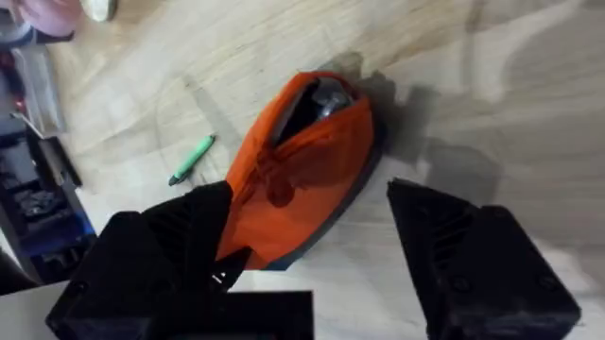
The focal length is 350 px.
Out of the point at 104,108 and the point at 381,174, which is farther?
the point at 104,108

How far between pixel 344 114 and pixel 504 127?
92 millimetres

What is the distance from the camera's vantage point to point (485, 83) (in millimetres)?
197

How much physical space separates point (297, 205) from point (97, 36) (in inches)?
16.28

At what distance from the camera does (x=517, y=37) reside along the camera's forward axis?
180mm

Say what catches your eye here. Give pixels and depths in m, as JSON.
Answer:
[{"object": "bag", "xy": [302, 179], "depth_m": 0.219}, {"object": "pen", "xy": [192, 158], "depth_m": 0.415}]

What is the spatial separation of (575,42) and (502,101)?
0.137 feet

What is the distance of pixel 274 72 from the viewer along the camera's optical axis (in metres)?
0.295

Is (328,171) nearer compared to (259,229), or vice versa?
(328,171)

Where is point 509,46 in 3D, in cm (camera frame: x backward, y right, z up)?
(-18.4, 10.8, 6.3)

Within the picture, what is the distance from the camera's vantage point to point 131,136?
0.517m

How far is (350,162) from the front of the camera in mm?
222

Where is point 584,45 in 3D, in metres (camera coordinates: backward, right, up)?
(-0.165, 0.133, 0.057)

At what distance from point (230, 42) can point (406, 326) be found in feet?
0.982

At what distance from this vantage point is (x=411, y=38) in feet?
0.703

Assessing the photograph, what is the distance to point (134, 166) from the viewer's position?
0.553m

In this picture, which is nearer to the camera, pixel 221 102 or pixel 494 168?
pixel 494 168

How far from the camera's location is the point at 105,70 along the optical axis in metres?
0.495
